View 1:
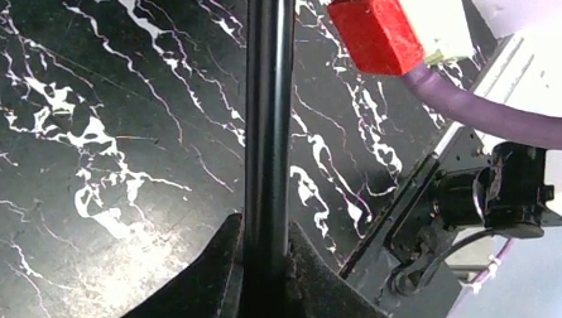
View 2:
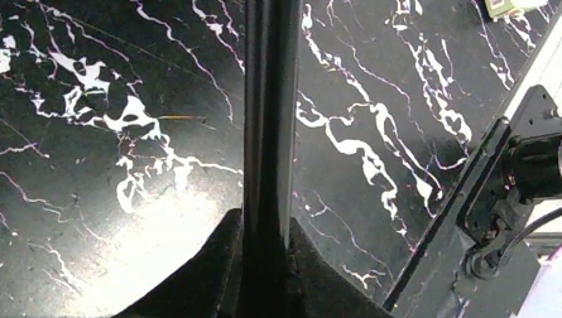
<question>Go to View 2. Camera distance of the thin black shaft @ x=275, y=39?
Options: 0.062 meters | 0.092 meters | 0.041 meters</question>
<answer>0.092 meters</answer>
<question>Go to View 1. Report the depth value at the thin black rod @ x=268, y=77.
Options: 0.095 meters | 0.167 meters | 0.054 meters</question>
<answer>0.095 meters</answer>
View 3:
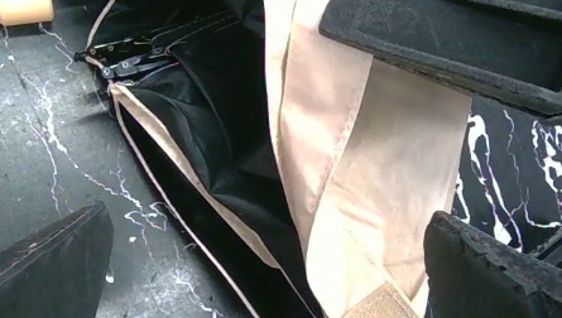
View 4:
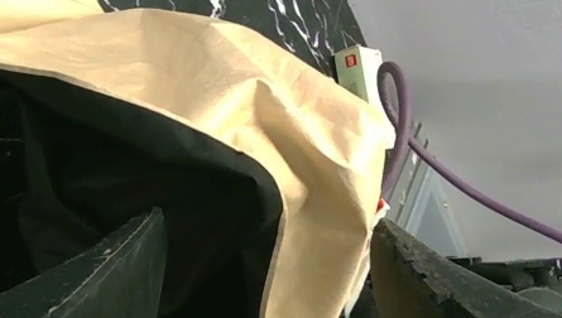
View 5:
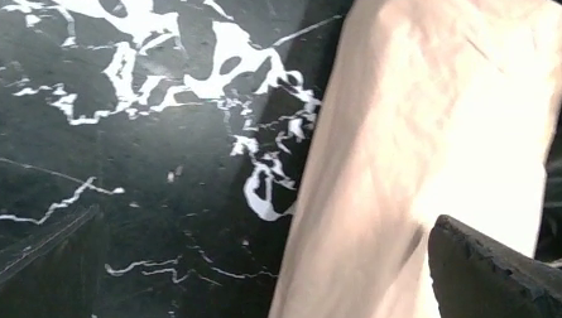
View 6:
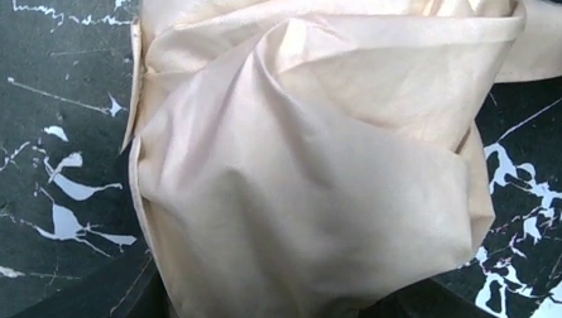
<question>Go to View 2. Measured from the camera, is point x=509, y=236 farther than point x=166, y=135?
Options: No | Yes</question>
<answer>Yes</answer>
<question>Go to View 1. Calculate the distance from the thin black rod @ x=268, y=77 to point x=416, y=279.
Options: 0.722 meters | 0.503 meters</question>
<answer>0.503 meters</answer>
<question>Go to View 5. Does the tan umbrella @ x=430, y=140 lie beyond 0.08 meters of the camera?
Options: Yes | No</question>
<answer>Yes</answer>
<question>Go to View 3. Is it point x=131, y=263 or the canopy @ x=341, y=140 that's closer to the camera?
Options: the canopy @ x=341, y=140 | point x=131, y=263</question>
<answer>the canopy @ x=341, y=140</answer>
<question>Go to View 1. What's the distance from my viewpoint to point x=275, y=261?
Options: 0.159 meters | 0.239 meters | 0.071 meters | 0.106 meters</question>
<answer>0.106 meters</answer>
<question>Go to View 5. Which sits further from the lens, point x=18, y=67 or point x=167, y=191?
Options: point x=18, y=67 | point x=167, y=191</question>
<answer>point x=167, y=191</answer>
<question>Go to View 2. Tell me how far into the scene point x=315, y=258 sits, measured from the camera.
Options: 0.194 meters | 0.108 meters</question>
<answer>0.108 meters</answer>
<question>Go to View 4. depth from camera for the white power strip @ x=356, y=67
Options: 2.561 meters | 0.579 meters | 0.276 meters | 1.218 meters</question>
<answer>0.579 meters</answer>
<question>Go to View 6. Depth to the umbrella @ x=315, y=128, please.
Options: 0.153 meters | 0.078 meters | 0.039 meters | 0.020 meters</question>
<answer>0.078 meters</answer>
